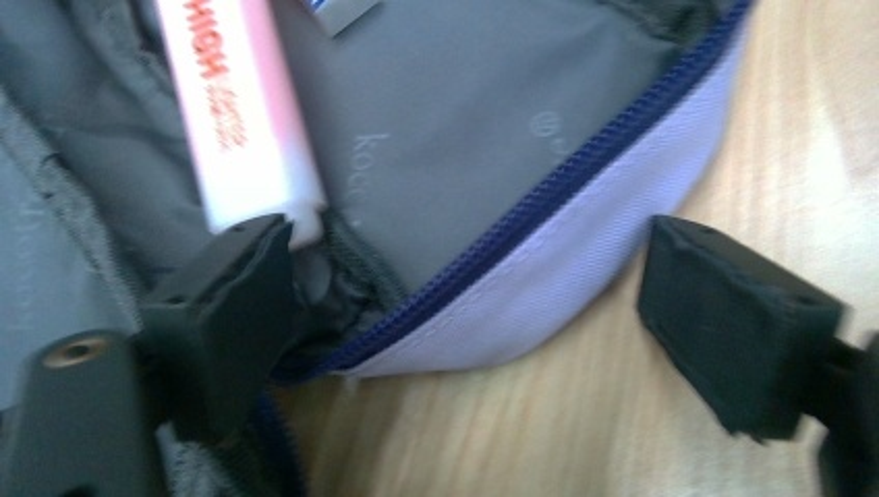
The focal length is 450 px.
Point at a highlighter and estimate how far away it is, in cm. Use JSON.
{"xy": [258, 177], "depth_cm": 9.8}
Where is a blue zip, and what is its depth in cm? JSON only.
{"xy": [641, 114], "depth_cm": 8.4}
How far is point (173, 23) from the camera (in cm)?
10.4
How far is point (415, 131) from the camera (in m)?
0.113
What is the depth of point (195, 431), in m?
0.066
